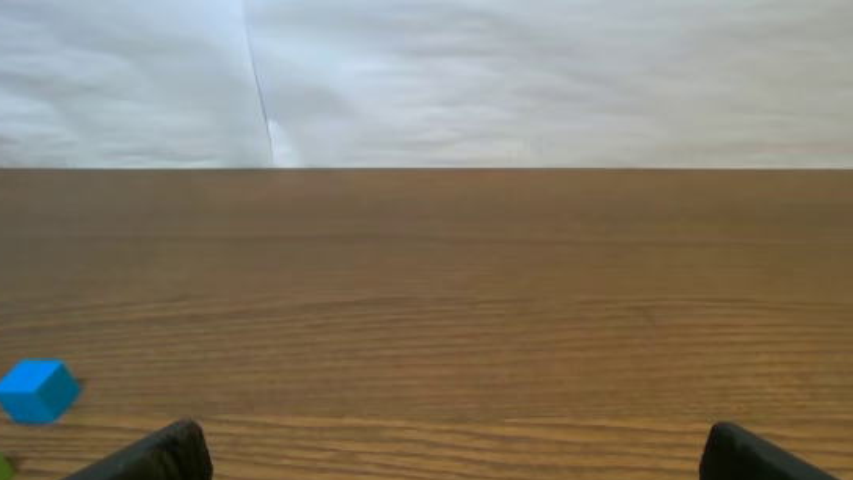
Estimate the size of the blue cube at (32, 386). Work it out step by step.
True span ≈ 4.1 cm
Edges: (12, 366), (61, 415)
Span in the image = √((61 - 12)² + (415 - 366)²) = 69 px
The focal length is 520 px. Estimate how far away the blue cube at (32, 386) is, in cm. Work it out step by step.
Depth = focal length · true span / span in the image = 520 · 4.1 / 69 = 30.9 cm
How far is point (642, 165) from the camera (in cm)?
60.1
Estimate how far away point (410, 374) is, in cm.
33.7
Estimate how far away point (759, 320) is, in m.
0.377
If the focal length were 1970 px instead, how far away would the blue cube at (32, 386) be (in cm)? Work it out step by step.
Depth = focal length · true span / span in the image = 1970 · 4.1 / 69 = 117.1 cm
